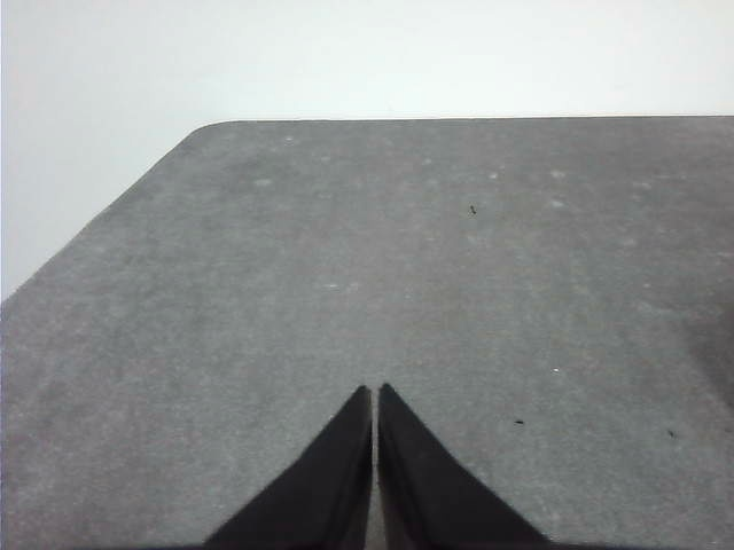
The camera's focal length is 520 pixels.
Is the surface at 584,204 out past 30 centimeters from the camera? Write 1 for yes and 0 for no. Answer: 1
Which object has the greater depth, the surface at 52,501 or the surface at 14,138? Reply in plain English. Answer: Of the two, the surface at 52,501 and the surface at 14,138, the farther is the surface at 14,138.
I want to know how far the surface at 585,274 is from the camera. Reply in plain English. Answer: The surface at 585,274 has a depth from the camera of 37.5 centimeters.
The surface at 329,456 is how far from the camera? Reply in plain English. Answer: Relative to the camera, the surface at 329,456 sits at a depth of 8.9 centimeters.
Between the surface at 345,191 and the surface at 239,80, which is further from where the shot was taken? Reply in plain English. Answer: Ranking the surface at 239,80 and the surface at 345,191 by depth, the farther comes out as the surface at 239,80.
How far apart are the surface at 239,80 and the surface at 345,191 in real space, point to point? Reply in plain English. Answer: As the crow flies, the surface at 239,80 to the surface at 345,191 is 27.8 centimeters.
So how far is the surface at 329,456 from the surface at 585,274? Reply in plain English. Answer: In the real scene, the surface at 329,456 and the surface at 585,274 are separated by 32.9 centimeters, point to point.
